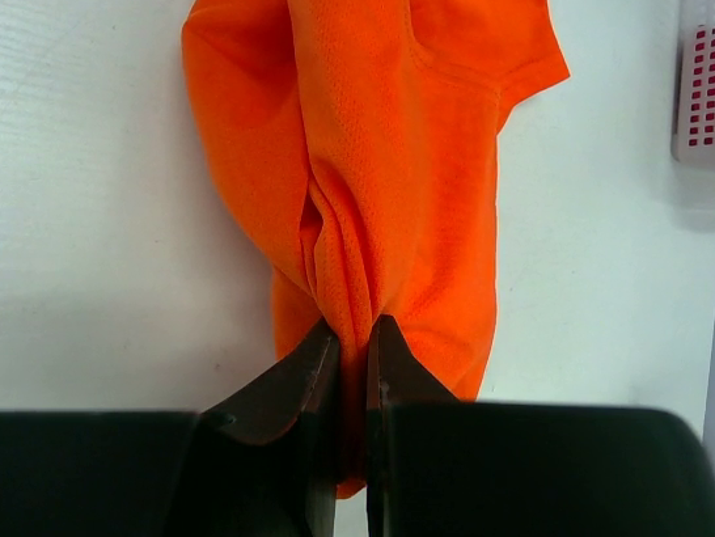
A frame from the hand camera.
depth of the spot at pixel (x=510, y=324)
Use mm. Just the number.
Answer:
345
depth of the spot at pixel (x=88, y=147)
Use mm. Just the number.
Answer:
187
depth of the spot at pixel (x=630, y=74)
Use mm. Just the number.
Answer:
411
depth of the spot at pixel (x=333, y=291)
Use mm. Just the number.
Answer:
127
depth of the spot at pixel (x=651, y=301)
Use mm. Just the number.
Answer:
474
